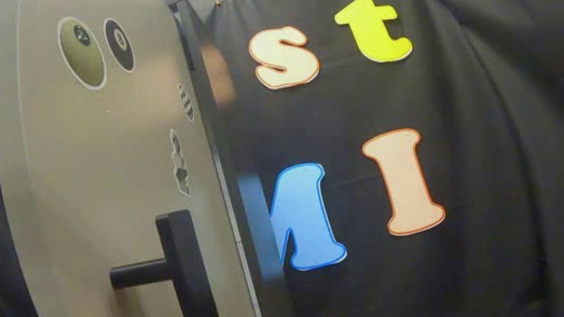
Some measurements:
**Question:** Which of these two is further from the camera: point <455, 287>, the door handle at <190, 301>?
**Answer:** It's point <455, 287>.

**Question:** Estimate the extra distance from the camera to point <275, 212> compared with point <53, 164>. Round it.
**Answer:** Approximately 83 cm.

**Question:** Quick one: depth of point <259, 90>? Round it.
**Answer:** Looks like 102 cm.

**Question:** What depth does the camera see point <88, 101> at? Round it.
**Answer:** The depth is 12 cm.

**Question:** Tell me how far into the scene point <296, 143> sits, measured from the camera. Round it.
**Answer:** Somewhere near 97 cm.

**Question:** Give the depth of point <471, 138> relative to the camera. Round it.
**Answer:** The depth is 90 cm.

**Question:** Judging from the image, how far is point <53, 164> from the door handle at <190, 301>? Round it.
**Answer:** 7 cm

